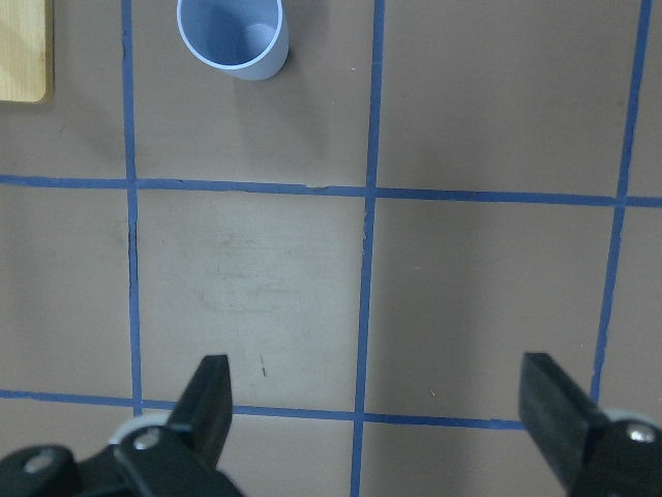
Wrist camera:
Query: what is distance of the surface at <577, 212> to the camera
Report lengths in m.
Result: around 0.466 m
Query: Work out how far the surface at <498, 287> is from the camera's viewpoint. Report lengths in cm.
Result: around 48.2 cm
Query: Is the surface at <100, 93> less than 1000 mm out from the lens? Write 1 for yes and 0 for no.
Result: 1
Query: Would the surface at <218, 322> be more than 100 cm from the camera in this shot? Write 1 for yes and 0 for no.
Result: 0
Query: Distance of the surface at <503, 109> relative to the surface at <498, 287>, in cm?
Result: around 17.2 cm
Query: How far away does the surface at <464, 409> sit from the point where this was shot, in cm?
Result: around 50.5 cm
